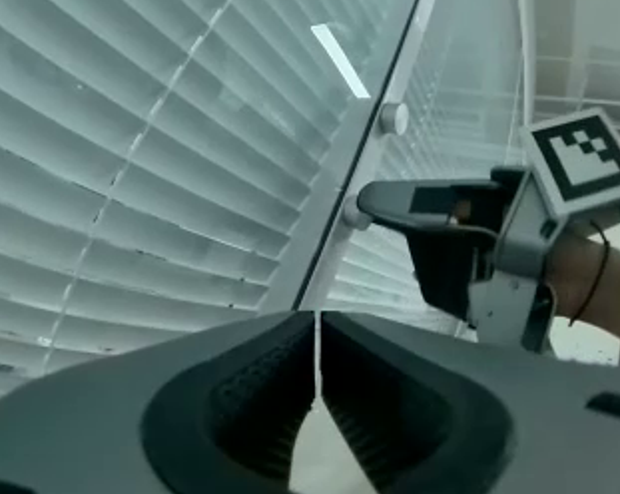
Give me the depth of pixel x=507, y=247. Reply in plain English.
Answer:
The camera is 15.0 cm from pixel x=507, y=247.
What depth would a depth sensor at the camera report for pixel x=347, y=319? Reply in plain English.
Answer:
Somewhere near 10.4 cm.
Which is further off, pixel x=359, y=210 or pixel x=377, y=363? Reply in plain English.
Answer:
That's pixel x=359, y=210.
Is pixel x=268, y=345 farther from the camera than pixel x=503, y=325, or is it the other way around? Reply in plain English.
Answer:
The farther one is pixel x=503, y=325.
What's the depth to pixel x=417, y=246? Reply in plain English.
Answer:
Its depth is about 22.2 cm.
